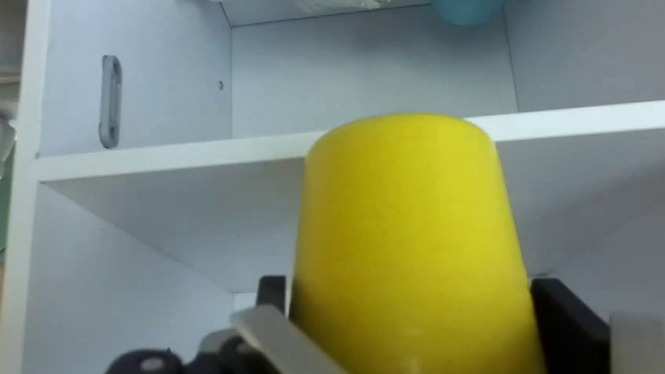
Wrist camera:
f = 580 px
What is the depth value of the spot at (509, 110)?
Roughly 48.5 centimeters
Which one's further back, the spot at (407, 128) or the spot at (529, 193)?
The spot at (529, 193)
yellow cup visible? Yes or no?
Yes
